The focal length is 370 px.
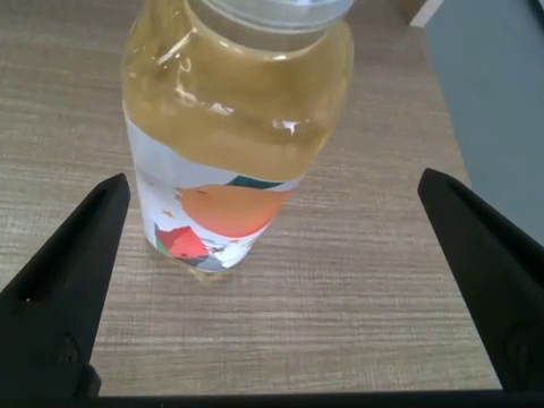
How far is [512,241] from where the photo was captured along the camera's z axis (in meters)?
0.090

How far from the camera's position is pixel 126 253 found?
0.204 m

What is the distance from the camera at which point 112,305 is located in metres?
0.190

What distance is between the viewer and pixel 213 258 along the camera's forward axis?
0.187 m

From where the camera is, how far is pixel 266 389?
20.0 centimetres

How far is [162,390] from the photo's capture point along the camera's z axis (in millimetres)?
184

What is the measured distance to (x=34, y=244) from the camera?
0.631ft

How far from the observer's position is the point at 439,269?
0.867 feet

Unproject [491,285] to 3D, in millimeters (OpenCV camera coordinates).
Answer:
(52, 19, 91)

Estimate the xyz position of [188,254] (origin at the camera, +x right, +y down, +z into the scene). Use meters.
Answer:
(-0.042, 0.025, 0.182)

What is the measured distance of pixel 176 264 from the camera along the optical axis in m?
0.210

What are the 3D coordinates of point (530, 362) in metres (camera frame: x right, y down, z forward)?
(0.053, 0.033, 0.079)
